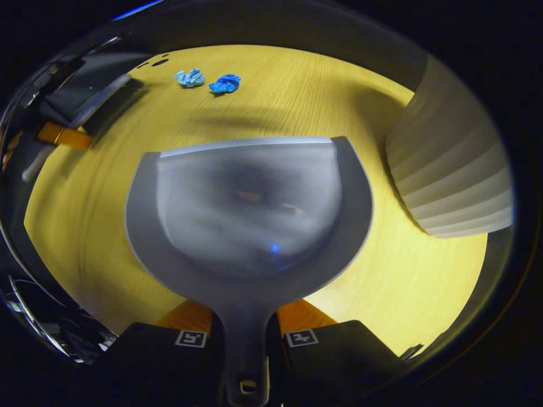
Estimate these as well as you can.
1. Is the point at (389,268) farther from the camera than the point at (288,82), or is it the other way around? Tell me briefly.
the point at (288,82)
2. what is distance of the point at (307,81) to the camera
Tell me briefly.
Somewhere near 22.9 centimetres.
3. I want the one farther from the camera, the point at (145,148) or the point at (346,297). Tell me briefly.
The point at (145,148), I'd say.
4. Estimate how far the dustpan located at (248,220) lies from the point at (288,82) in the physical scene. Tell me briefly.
That's roughly 24.9 centimetres.
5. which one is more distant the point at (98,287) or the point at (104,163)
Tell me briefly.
My answer is the point at (104,163).
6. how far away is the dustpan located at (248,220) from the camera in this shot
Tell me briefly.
It's roughly 15.5 centimetres from the lens.
